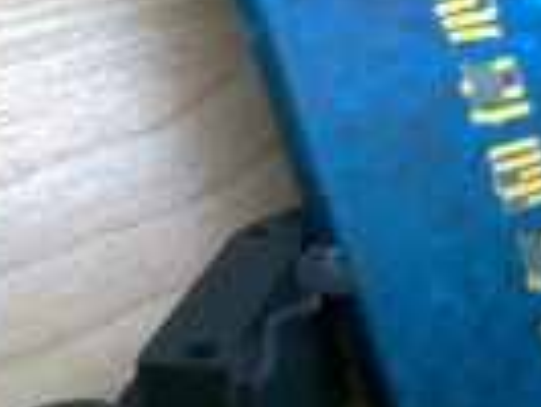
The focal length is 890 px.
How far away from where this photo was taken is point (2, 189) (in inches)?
4.23

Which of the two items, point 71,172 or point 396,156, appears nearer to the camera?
point 396,156

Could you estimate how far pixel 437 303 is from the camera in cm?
8.5

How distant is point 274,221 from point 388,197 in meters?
0.014

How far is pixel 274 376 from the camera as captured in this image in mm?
72

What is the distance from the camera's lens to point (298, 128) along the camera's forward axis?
0.284ft

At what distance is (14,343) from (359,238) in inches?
1.66

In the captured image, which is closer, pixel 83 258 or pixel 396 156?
pixel 396 156

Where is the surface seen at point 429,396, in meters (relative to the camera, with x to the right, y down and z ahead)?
(0.015, 0.018, 0.083)

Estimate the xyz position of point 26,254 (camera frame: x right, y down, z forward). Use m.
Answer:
(-0.026, 0.006, 0.106)

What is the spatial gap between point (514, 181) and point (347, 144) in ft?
0.059

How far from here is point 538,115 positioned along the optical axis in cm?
9.1

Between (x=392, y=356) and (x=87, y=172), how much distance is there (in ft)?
0.148

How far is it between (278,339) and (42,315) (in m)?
0.040

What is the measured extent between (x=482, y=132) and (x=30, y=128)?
5.2 centimetres

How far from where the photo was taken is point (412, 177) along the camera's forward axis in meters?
0.087

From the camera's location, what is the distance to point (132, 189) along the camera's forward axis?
110 millimetres

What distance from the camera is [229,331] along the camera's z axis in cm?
7.2

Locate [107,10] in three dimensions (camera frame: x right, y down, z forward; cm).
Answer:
(-1.8, -2.3, 11.5)

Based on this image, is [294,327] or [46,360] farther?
[46,360]

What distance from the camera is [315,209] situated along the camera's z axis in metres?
0.087
